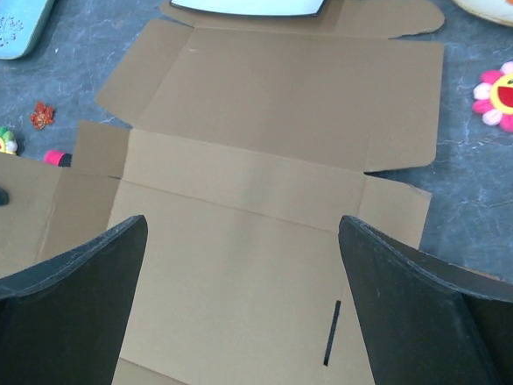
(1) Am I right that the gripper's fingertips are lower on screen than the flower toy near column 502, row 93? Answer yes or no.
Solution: Yes.
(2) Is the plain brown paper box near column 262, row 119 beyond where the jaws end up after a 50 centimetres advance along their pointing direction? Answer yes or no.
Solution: No.
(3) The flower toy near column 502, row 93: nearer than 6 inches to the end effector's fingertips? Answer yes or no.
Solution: No.
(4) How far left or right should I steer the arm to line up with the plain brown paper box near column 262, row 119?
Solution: Just about 2.3 centimetres right.
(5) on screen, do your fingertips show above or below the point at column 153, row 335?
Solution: The fingertips appear above the point at column 153, row 335 in the photo.
